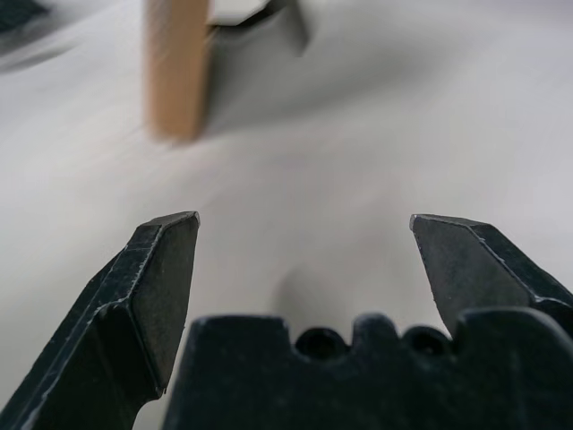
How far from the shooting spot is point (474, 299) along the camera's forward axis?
2.90 inches

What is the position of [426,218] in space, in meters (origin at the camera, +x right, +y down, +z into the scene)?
(0.039, 0.001, 0.096)

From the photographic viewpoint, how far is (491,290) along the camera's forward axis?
0.225 feet

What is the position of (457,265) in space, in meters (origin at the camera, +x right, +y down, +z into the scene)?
(0.040, 0.012, 0.080)

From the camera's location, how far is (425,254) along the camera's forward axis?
9.7 centimetres

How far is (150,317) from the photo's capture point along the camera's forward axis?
6.5cm

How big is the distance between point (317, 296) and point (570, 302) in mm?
78

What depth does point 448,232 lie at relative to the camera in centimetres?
8.4

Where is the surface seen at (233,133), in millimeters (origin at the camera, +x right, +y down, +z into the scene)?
(-26, -43, 189)

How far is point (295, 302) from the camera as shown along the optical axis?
0.126 metres

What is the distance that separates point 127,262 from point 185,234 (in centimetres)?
2.6

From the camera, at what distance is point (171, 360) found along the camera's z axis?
7.3 centimetres

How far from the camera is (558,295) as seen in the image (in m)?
0.059

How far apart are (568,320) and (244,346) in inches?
2.05

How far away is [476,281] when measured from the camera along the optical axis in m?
0.073

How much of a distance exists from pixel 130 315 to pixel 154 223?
28 mm

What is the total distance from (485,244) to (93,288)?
0.246 ft
